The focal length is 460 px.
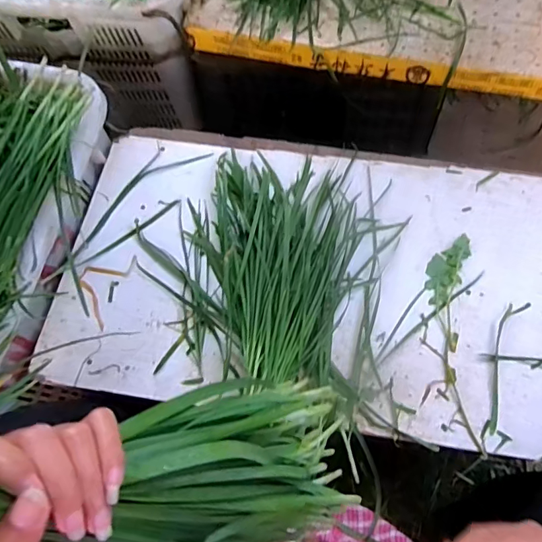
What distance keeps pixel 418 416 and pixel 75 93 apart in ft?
1.951

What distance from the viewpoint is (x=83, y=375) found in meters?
0.584

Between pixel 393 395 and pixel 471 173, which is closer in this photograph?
pixel 393 395

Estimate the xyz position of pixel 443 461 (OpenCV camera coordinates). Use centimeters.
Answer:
(28.6, 31.1, 72.2)

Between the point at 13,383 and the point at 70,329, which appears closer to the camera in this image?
the point at 13,383

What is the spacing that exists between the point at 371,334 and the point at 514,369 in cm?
17.8

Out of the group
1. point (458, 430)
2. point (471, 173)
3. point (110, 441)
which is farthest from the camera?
point (471, 173)

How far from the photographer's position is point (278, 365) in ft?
1.714

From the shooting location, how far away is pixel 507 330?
0.550 m

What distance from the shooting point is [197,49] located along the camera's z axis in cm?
80.6

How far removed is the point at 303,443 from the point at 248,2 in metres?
0.734

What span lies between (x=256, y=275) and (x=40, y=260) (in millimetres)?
255

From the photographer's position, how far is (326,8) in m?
0.762

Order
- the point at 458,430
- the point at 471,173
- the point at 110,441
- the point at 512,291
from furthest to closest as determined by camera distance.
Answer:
1. the point at 471,173
2. the point at 512,291
3. the point at 458,430
4. the point at 110,441

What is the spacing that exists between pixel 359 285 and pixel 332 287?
3.6cm

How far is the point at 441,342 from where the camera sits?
55.5 cm

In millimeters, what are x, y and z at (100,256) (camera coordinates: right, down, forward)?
(-224, -18, 647)

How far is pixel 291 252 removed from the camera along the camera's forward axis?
0.591 metres

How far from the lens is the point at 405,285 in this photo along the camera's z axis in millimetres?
586

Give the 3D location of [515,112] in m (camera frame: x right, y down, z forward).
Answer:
(0.553, -0.356, 0.984)

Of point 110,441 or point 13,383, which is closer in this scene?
point 110,441

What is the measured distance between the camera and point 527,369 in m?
0.528

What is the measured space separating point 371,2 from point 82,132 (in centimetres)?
50.7
